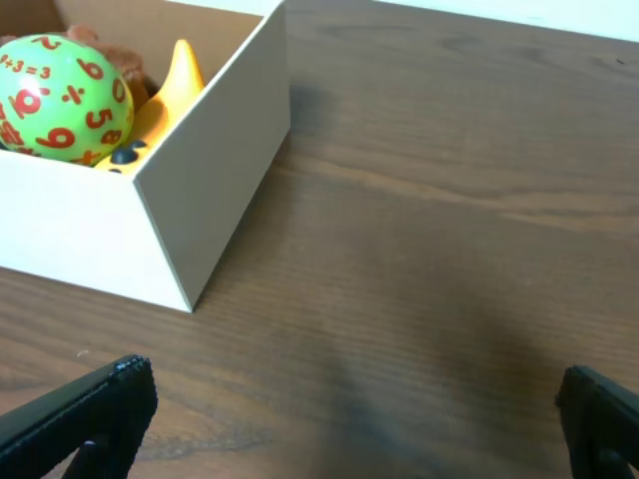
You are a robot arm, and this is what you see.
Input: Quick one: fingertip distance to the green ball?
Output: The green ball is 0.195 m away.
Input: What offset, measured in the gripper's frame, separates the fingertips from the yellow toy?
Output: Roughly 0.116 m to the left, 0.035 m up and 0.200 m forward.
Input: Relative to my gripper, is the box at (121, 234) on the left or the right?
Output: Pretty sure it's left.
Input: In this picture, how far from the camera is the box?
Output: 0.196 m, roughly.
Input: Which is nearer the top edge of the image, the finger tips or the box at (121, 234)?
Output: The box at (121, 234) is nearer the top of the image than the finger tips.
